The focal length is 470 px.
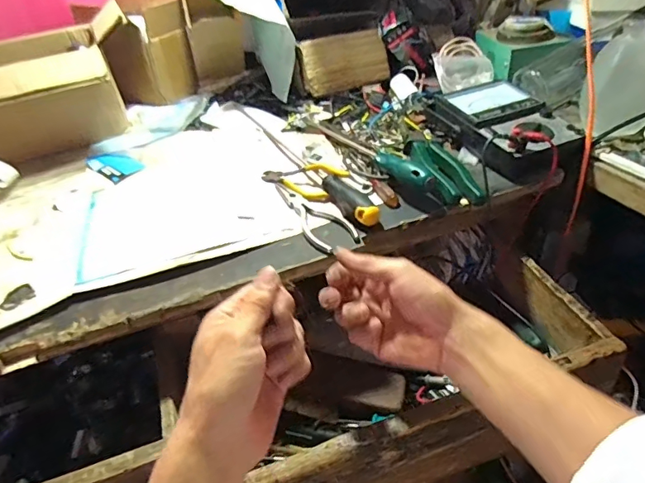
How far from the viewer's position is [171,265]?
509 millimetres

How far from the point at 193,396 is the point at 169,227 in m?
0.314

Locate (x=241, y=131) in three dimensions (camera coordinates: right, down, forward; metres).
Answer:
(-0.122, -0.166, 0.717)

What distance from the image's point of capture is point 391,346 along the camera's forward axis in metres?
0.418

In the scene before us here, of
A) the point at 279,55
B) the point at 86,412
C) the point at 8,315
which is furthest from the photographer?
the point at 279,55

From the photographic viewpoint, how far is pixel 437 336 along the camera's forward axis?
1.300 feet

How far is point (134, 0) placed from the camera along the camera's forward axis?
0.819 metres

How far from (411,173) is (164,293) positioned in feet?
0.956

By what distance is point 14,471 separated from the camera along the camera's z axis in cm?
47.8

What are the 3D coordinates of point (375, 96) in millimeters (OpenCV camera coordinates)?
(83, -225, 736)

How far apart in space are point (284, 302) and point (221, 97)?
0.581m

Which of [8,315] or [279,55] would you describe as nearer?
[8,315]

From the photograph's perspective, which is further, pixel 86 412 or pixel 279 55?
pixel 279 55

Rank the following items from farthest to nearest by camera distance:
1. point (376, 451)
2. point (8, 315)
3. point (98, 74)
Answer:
point (98, 74)
point (8, 315)
point (376, 451)

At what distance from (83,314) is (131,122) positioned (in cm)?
43.5

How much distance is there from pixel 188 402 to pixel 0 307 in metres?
0.306

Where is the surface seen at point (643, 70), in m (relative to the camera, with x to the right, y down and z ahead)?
(0.371, -0.197, 0.548)

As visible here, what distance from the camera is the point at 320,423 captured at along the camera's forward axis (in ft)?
1.736

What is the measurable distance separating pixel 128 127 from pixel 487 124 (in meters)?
0.560

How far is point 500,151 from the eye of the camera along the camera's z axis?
56.0cm

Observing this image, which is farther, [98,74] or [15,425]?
[98,74]

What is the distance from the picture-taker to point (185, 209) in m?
0.601

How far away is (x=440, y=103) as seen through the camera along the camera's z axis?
64.1cm
